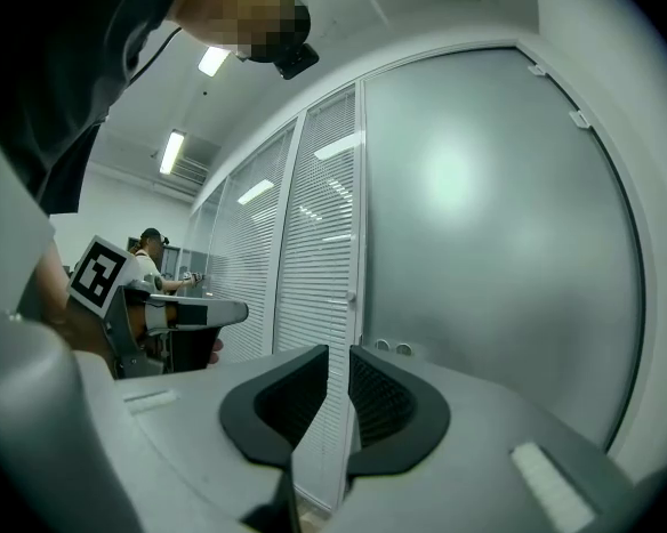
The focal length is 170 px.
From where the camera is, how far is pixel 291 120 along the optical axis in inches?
37.23

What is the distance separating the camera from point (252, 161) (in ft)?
3.993

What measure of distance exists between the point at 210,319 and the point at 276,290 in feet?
1.933

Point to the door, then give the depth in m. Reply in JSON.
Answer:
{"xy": [490, 231], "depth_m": 0.317}

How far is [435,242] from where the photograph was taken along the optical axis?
0.398 metres

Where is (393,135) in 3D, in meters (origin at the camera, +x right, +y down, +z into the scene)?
(0.208, -0.468, 0.506)

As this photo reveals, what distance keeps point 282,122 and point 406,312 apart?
1419mm

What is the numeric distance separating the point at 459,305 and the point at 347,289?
0.312m

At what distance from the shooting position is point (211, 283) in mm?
1287

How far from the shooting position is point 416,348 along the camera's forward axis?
1.281 ft

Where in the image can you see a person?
(151,265)

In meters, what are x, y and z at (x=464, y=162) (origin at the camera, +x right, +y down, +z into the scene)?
(0.359, -0.290, 0.363)

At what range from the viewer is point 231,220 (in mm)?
1207

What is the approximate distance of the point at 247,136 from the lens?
145.9 centimetres

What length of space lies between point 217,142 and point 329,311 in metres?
3.359

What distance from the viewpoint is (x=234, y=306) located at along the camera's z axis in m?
0.177

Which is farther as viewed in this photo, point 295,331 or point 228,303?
point 295,331

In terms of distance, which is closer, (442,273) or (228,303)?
(228,303)
